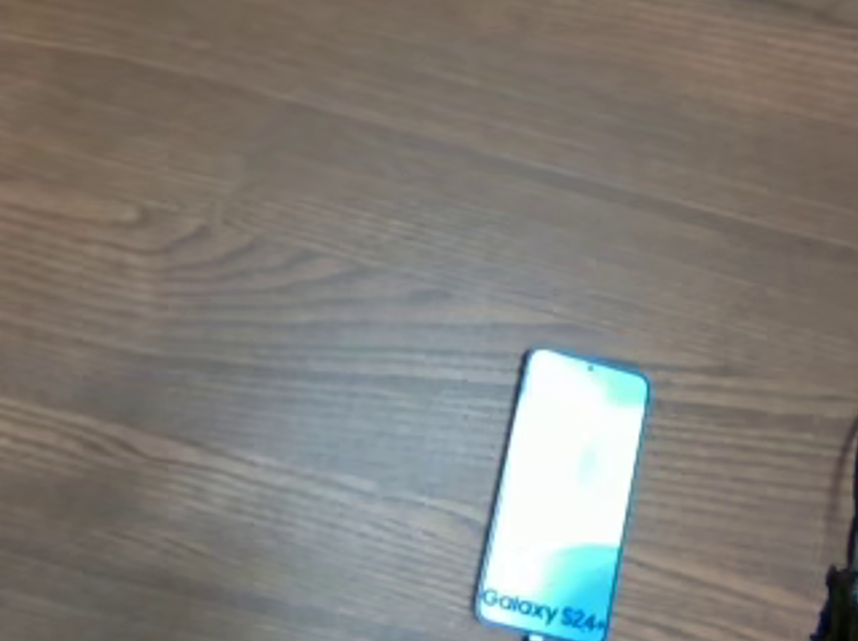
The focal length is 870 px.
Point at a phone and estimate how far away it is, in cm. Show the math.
Position in the image: (581, 417)
Edges: (537, 634), (593, 362)
Apparent size = √((593 − 537)² + (634 − 362)²) = 278 px
True size ≈ 15.6 cm
Depth = focal length × true size ÷ apparent size = 870 × 15.6 ÷ 278 = 48.8 cm
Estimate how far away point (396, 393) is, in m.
0.50
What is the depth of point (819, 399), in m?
0.53
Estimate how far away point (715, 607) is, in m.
0.49
